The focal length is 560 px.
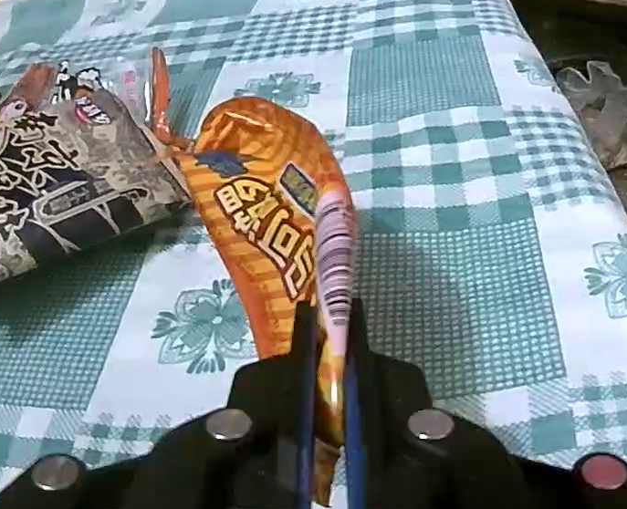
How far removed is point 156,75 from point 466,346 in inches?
8.70

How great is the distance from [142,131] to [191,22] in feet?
0.544

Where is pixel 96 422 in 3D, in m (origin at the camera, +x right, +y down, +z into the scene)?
(-0.075, 0.061, 0.182)

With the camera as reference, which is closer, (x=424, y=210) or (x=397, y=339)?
(x=397, y=339)

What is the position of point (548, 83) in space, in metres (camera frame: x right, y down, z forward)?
(0.132, -0.092, 0.284)

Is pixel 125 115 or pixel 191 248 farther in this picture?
pixel 125 115

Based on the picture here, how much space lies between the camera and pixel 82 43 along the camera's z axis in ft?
1.269

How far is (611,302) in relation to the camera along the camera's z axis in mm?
184

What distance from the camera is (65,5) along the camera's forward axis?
0.426 meters

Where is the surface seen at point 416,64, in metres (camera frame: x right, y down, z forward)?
(0.060, -0.108, 0.306)

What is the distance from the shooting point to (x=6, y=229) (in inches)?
7.69

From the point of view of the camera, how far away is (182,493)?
65 mm

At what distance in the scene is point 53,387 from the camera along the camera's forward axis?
0.630 feet

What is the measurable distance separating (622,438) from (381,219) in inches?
5.09

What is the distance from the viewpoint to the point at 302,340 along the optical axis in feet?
0.344

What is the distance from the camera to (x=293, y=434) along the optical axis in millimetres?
81

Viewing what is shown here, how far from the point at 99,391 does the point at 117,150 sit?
0.365 ft

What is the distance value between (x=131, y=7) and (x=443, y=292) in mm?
359

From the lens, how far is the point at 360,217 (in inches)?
9.19

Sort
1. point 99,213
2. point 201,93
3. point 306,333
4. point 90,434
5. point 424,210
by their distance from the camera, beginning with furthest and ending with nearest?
1. point 201,93
2. point 424,210
3. point 99,213
4. point 90,434
5. point 306,333

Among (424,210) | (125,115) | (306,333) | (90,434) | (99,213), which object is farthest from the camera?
(125,115)

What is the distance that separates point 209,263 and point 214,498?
16.5cm

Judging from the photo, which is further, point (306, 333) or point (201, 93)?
point (201, 93)
